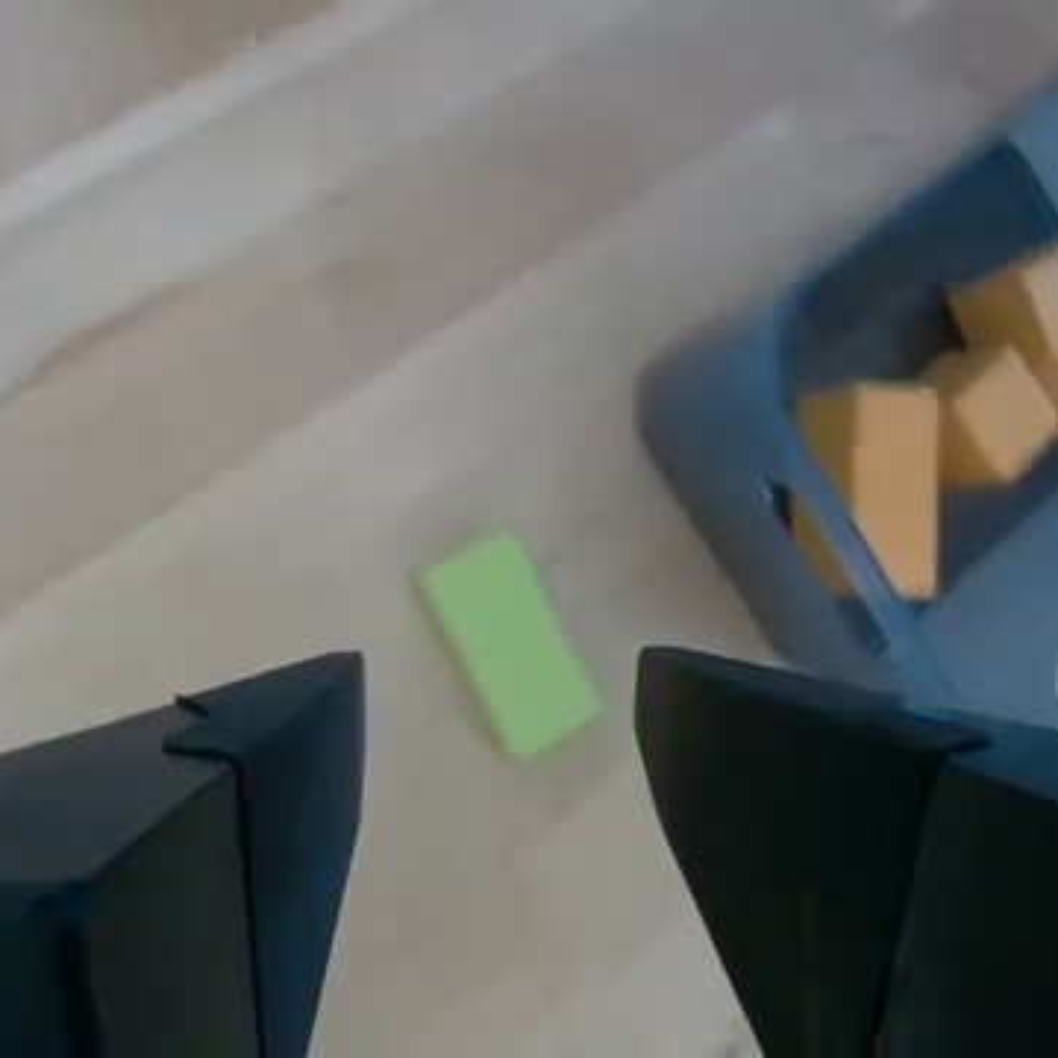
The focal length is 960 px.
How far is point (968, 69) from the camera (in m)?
0.326
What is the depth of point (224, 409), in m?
0.262
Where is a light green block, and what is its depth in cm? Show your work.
Pixel: (512, 645)
Endpoints: (460, 548), (557, 742)
Apparent size = √((557 − 460)² + (742 − 548)²) = 217 px
Physical size ≈ 6.2 cm
Depth = focal length × physical size ÷ apparent size = 960 × 6.2 ÷ 217 = 27.4 cm
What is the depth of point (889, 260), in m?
0.315
